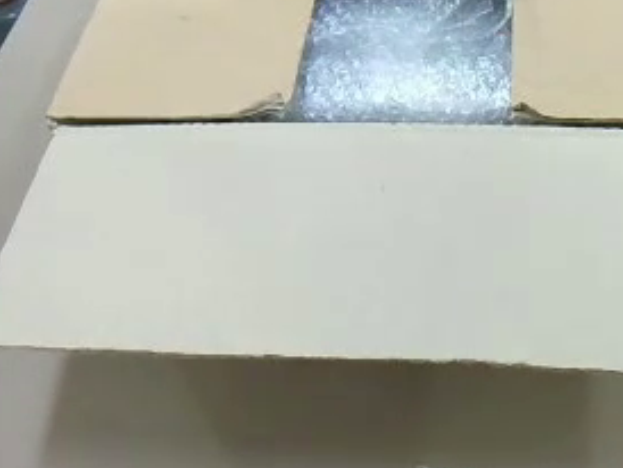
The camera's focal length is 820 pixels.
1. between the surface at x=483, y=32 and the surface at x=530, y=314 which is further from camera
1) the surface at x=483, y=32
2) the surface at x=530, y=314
1
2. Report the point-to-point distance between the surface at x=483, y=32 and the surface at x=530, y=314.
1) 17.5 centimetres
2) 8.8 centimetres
1
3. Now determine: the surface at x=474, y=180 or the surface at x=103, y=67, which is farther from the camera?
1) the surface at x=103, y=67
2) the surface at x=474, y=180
1
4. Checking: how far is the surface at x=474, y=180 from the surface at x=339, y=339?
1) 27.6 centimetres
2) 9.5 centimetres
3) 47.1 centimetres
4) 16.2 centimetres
2
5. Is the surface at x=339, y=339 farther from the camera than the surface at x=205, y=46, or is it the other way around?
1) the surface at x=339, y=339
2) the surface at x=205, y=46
2
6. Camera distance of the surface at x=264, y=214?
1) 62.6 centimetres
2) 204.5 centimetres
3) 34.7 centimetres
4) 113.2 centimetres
3
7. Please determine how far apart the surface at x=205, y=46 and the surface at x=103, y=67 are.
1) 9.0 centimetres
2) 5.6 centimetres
2
